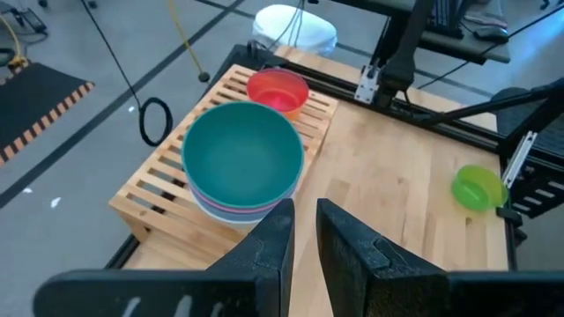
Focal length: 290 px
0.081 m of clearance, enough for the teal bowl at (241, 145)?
No

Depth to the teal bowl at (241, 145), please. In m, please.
About 0.408 m

